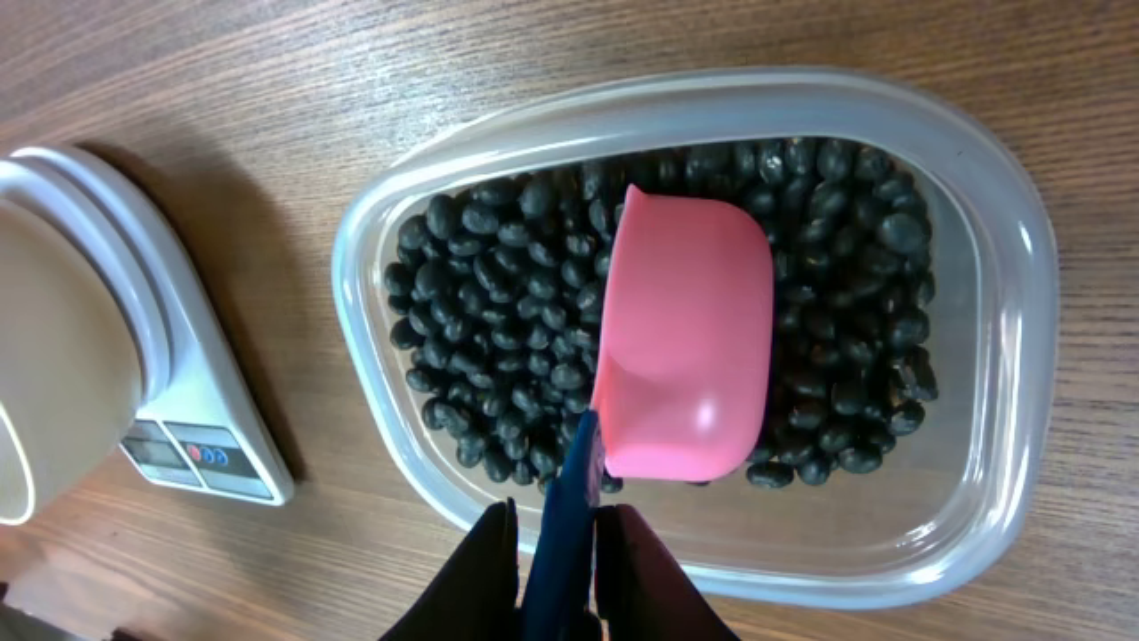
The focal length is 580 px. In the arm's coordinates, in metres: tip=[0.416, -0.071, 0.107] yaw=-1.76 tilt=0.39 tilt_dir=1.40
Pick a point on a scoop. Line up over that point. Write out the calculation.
Scoop: at (686, 321)
Going straight down, the gripper lands at: (627, 414)
Gap right in the picture ≈ 0.009 m
Gap up in the picture ≈ 0.018 m
Picture right, in the arm's axes = (cos(yaw), sin(yaw)) = (cos(-1.76), sin(-1.76)) = (-0.188, -0.982)
Picture up, in the arm's axes = (-sin(yaw), cos(yaw)) = (0.982, -0.188)
Move = gap right · picture right + gap up · picture up = 0.009 · (-0.188, -0.982) + 0.018 · (0.982, -0.188) = (0.016, -0.012) m
Goal = tip + move = (0.416, -0.071) + (0.016, -0.012) = (0.432, -0.083) m
Length of the move = √(0.016² + (-0.012)²) = 0.02000 m
Lined up before moving (within 0.02 m)? 0.02000 ≥ 0.02, so no
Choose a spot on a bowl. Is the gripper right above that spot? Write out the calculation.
Bowl: at (896, 561)
Going straight down, the gripper lands at: (627, 414)
Gap right in the picture ≈ 0.059 m
Gap up in the picture ≈ -0.028 m
Picture right, in the arm's axes = (cos(yaw), sin(yaw)) = (cos(-1.76), sin(-1.76)) = (-0.188, -0.982)
Picture up, in the arm's axes = (-sin(yaw), cos(yaw)) = (0.982, -0.188)
Move = gap right · picture right + gap up · picture up = 0.059 · (-0.188, -0.982) + (-0.028) · (0.982, -0.188) = (-0.039, -0.053) m
Goal = tip + move = (0.416, -0.071) + (-0.039, -0.053) = (0.377, -0.124) m
Length of the move = √((-0.039)² + (-0.053)²) = 0.066 m
Lined up (within 0.02 m)? 0.066 ≥ 0.02, so no
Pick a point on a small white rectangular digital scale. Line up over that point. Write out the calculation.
Small white rectangular digital scale: at (196, 446)
Going straight down, the gripper lands at: (627, 414)
Gap right in the picture ≈ -0.282 m
Gap up in the picture ≈ -0.142 m
Picture right, in the arm's axes = (cos(yaw), sin(yaw)) = (cos(-1.76), sin(-1.76)) = (-0.188, -0.982)
Picture up, in the arm's axes = (-sin(yaw), cos(yaw)) = (0.982, -0.188)
Move = gap right · picture right + gap up · picture up = -0.282 · (-0.188, -0.982) + (-0.142) · (0.982, -0.188) = (-0.086, 0.304) m
Goal = tip + move = (0.416, -0.071) + (-0.086, 0.304) = (0.330, 0.233) m
Length of the move = √((-0.086)² + 0.304²) = 0.316 m
Lined up before moving (within 0.02 m)? 0.316 ≥ 0.02, so no
